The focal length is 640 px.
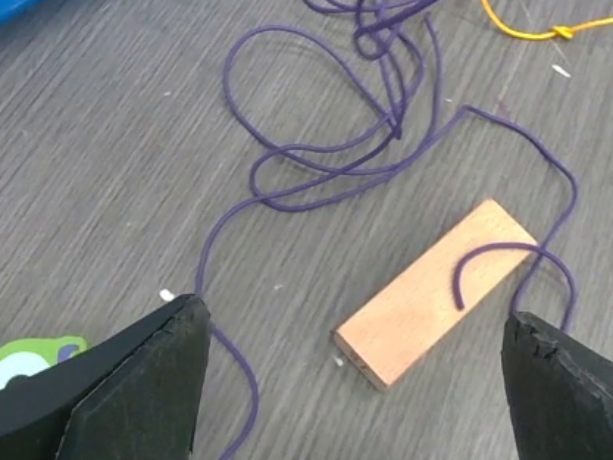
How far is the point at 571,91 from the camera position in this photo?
10.30 inches

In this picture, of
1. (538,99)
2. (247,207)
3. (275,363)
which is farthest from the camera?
(538,99)

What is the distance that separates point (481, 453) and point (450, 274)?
0.060m

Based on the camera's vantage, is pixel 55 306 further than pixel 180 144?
No

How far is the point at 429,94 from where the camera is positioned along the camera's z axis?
0.258 m

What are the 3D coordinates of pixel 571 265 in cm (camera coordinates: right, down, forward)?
(9.9, 1.3, 22.9)

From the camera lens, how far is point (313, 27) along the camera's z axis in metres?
0.270

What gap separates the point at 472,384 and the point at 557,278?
5.3 cm

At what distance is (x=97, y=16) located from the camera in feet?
0.879

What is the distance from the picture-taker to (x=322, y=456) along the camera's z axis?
0.200 meters

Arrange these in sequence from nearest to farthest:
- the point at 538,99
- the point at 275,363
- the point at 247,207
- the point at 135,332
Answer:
the point at 135,332 < the point at 275,363 < the point at 247,207 < the point at 538,99

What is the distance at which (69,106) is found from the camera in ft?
0.821

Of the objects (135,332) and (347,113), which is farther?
(347,113)

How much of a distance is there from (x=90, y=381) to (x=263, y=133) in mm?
161

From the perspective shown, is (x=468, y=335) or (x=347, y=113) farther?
(x=347, y=113)

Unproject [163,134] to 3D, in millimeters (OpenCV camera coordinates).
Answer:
(-53, -36, 247)

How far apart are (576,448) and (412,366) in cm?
11.8

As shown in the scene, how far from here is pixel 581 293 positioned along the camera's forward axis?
0.225 m

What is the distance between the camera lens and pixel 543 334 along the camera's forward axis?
0.119 metres

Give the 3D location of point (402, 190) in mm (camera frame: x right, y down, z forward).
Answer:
(37, -15, 240)

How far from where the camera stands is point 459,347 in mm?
215

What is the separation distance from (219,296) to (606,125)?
6.76 inches

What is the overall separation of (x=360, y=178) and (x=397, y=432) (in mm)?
94
